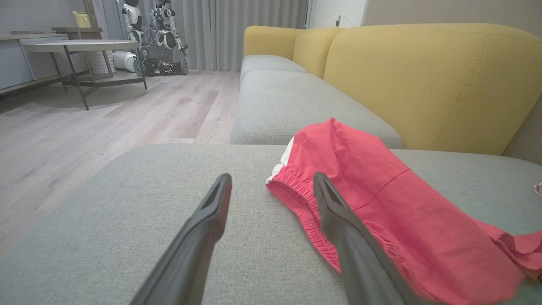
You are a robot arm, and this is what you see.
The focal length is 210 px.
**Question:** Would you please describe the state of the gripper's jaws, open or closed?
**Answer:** The gripper's jaws are open, with a gap between them.

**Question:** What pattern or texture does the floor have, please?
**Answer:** Wood-grain planks

**Question:** I want the one farther from the camera, point (261, 201) or the yellow backrest located at (423, 84).
**Answer:** the yellow backrest located at (423, 84)

**Question:** Where along the depth axis is point (352, 262), counting from the camera?
**Answer:** 6.4 centimetres

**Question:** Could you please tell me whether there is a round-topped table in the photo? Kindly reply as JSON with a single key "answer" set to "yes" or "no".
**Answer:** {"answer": "yes"}

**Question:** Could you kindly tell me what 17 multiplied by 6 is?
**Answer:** It is 102

**Question:** Find the depth of the wooden floor located at (84, 127).
**Answer:** 130.3 centimetres

